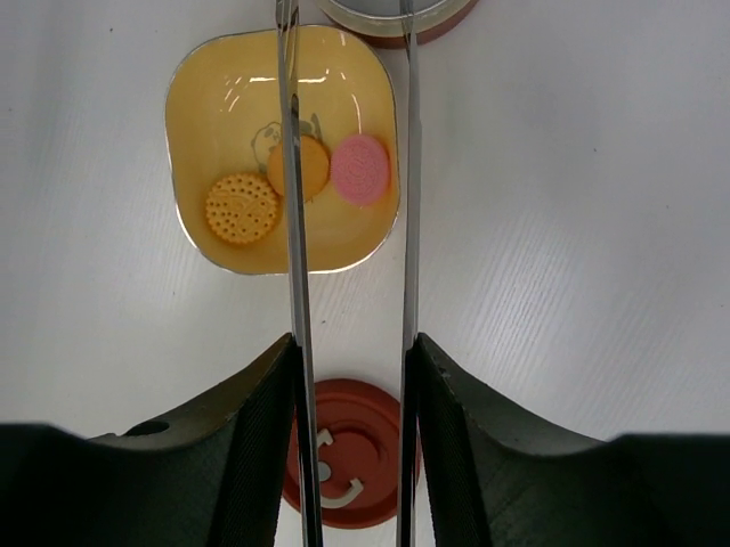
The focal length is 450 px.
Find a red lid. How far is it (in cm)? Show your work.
Position in the image: (358, 416)
Edge pixels: (319, 455), (397, 451)
Apparent size = sqrt((397 - 319)**2 + (455 - 451)**2) = 78 px
True size ~ 5.7 cm
Distance = focal length * true size / apparent size = 450 * 5.7 / 78 = 32.9 cm
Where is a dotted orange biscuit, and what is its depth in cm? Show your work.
Position in the image: (242, 204)
Edge pixels: (221, 178), (262, 237)
Apparent size = sqrt((262 - 221)**2 + (237 - 178)**2) = 72 px
True size ~ 4.7 cm
Distance = focal length * true size / apparent size = 450 * 4.7 / 72 = 29.4 cm
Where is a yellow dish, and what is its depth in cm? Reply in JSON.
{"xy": [221, 108], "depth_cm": 28.9}
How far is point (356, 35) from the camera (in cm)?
25.0
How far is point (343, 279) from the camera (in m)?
0.32
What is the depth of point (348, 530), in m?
0.36
